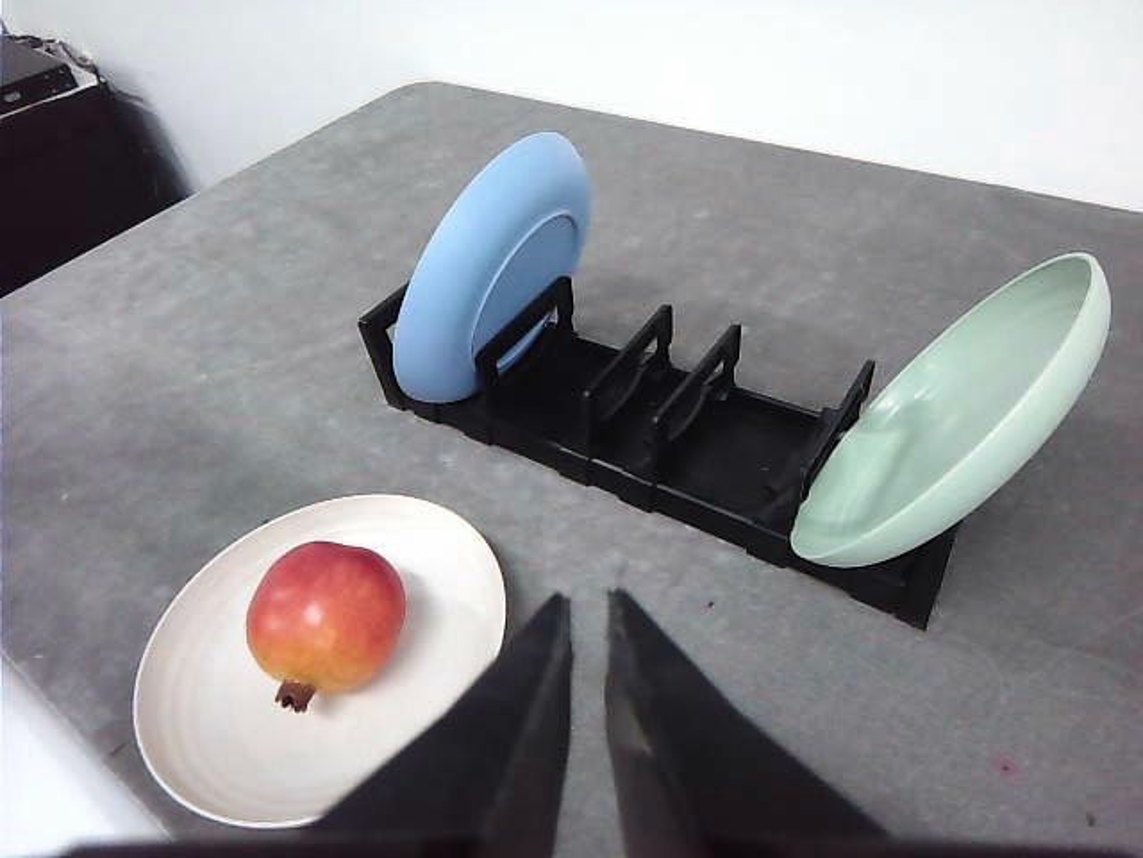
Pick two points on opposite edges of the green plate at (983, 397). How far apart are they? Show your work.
True size ≈ 17.6 cm
Opposite edges: (817, 562), (1103, 276)
Size in pixels = √((1103 − 817)² + (562 − 276)²) = 404 px
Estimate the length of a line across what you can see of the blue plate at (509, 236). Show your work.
True size ≈ 18.2 cm
Opposite edges: (398, 379), (578, 157)
Size in pixels = √((578 − 398)² + (379 − 157)²) = 286 px
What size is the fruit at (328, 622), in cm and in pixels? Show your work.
True size ≈ 7.8 cm
Opposite edges: (292, 549), (360, 685)
Size in pixels = √((360 − 292)² + (685 − 549)²) = 152 px
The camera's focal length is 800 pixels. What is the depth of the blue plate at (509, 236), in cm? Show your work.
Depth = focal length × true size / size in pixels = 800 × 18.2 / 286 = 50.9 cm
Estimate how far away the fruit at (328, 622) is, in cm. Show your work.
Depth = focal length × true size / size in pixels = 800 × 7.8 / 152 = 41.1 cm
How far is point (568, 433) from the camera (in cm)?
55.3
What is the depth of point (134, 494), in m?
0.574
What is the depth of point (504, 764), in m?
0.076
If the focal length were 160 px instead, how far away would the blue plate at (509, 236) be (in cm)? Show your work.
Depth = focal length × true size / size in pixels = 160 × 18.2 / 286 = 10.2 cm
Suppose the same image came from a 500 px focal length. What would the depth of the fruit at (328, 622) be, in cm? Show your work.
Depth = focal length × true size / size in pixels = 500 × 7.8 / 152 = 25.7 cm
